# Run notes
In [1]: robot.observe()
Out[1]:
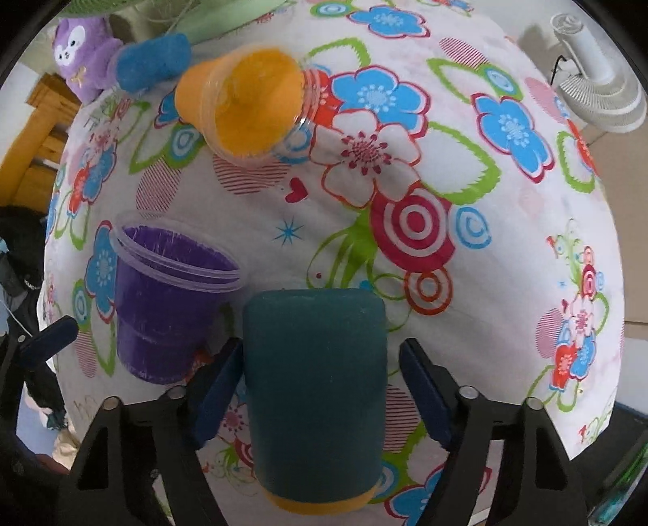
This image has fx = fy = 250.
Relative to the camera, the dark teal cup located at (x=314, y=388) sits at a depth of 9 cm.
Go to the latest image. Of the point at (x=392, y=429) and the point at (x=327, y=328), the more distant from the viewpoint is the point at (x=392, y=429).
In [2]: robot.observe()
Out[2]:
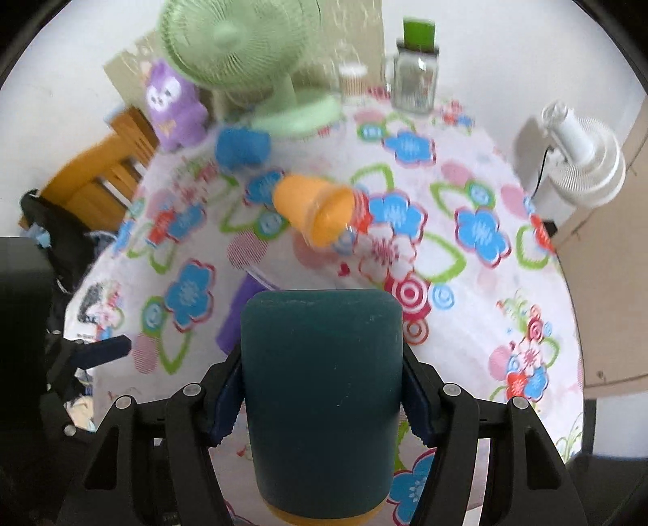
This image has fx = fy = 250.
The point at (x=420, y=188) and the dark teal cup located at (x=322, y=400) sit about 30 cm from each other.
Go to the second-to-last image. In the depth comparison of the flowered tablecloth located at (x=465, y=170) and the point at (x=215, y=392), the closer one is the point at (x=215, y=392).
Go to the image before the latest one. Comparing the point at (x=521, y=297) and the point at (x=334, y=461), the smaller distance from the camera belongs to the point at (x=334, y=461).
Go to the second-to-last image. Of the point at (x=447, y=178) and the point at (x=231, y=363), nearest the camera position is the point at (x=231, y=363).
